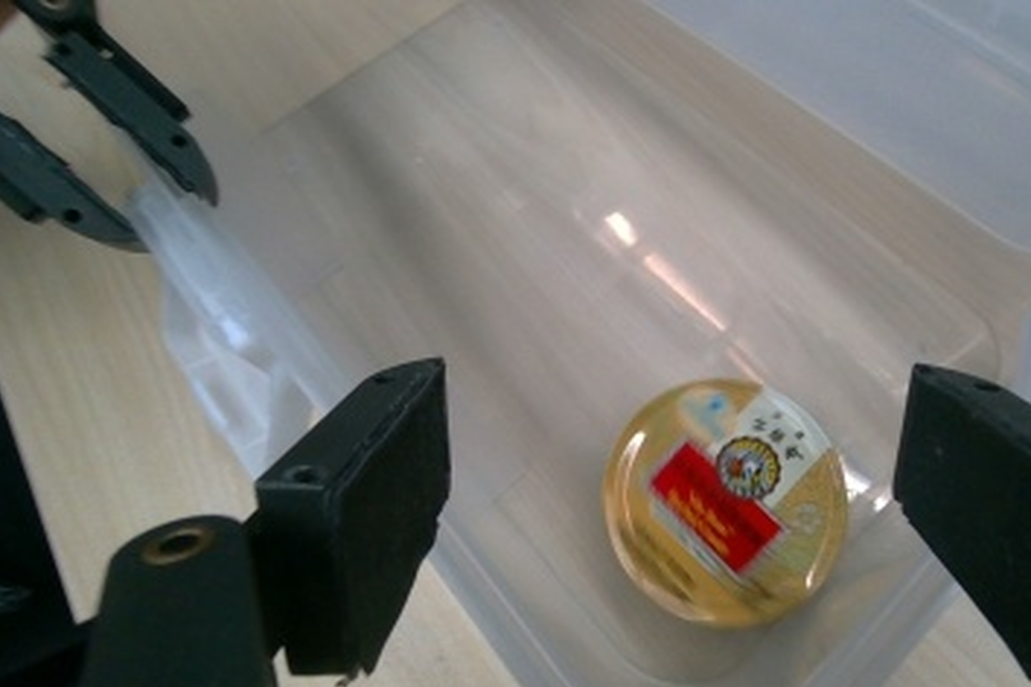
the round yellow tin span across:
0.070 m.
